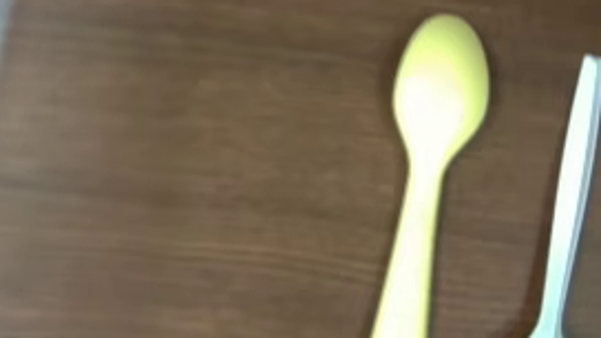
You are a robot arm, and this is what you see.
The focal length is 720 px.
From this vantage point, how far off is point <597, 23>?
26.5 centimeters.
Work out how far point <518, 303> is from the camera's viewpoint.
It's 26.3 centimeters away.
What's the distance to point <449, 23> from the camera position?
I'd estimate 25.8 centimeters.
